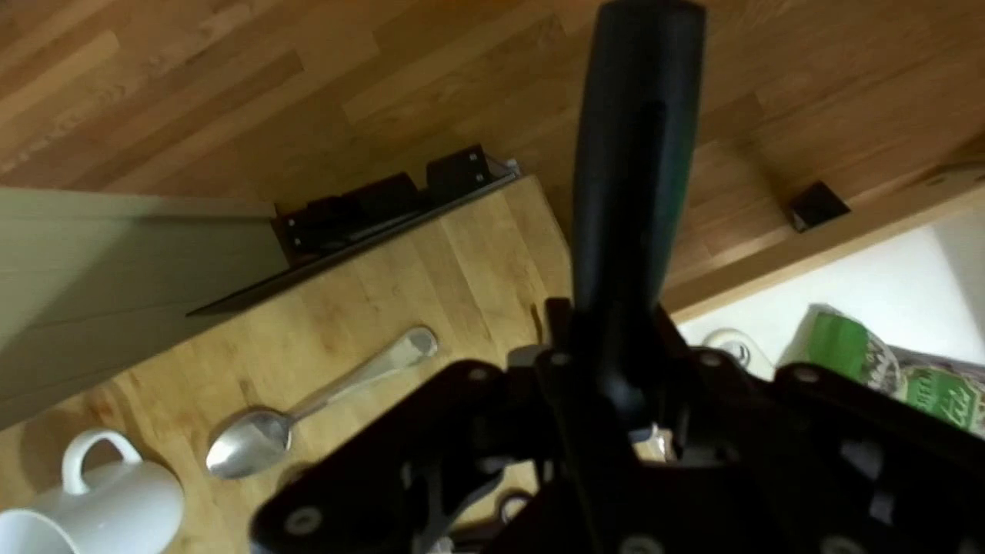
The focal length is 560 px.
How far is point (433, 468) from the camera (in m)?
0.100
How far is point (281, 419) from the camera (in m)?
0.406
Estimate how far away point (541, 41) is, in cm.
126.2
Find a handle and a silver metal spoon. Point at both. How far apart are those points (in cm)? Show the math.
Handle: pixel (73, 483), depth ≈ 38.6 cm
Silver metal spoon: pixel (251, 445), depth ≈ 39.6 cm
Offset across the image ≈ 11.9 cm
Depth offset = 39.6 - 38.6 = 1.0 cm
Straight-line distance = sqrt(offset across the image^2 + depth offset^2) = sqrt(11.9^2 + 1.0^2) = 11.9 cm
